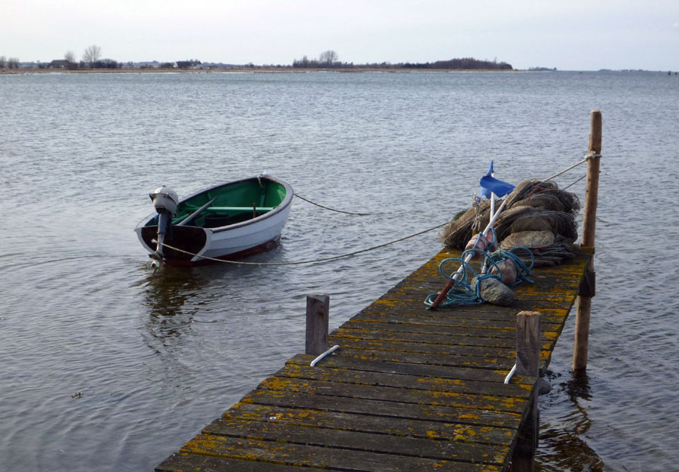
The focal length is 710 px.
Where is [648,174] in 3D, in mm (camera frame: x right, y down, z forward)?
(10713, -2119, 24516)

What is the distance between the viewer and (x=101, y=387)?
8.30 meters

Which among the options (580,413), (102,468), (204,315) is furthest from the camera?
(204,315)

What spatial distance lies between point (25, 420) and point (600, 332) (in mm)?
7838

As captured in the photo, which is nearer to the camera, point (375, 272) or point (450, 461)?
point (450, 461)

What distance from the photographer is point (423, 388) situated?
5.25m

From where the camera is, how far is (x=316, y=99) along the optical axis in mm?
78125

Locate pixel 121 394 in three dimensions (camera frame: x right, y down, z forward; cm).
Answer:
(-251, 182, 814)

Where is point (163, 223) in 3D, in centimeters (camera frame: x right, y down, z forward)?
(-322, -22, 1291)

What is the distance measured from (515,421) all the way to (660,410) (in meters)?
4.16

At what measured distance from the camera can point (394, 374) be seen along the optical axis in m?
5.52

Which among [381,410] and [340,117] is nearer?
[381,410]

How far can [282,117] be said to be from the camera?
172 feet

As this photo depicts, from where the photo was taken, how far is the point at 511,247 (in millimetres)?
8750

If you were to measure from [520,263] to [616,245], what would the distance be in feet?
27.1

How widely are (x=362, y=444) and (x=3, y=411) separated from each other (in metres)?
5.04

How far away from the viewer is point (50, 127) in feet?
141

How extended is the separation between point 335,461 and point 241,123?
44.5 m

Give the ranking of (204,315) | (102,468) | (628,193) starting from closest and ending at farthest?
(102,468) < (204,315) < (628,193)

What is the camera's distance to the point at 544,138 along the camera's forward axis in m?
37.6

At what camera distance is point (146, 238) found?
13.2 m

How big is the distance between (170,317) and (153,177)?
46.4ft
